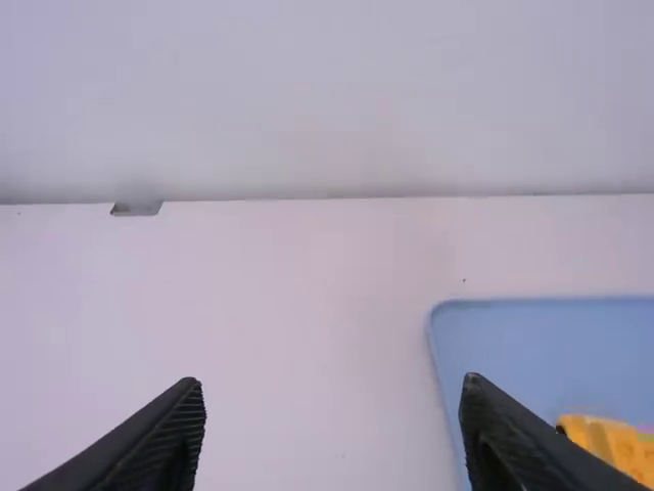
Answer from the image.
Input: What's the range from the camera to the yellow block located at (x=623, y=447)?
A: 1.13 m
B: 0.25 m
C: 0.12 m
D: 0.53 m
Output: B
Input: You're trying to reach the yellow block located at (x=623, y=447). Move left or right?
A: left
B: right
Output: B
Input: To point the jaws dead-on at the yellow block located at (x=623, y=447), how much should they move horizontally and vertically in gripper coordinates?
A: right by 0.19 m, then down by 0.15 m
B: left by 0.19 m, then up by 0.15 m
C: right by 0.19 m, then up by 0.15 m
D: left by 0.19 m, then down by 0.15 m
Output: A
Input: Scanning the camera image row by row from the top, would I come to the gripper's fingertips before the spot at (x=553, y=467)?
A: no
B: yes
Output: B
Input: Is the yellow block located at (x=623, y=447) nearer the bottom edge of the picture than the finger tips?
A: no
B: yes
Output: B
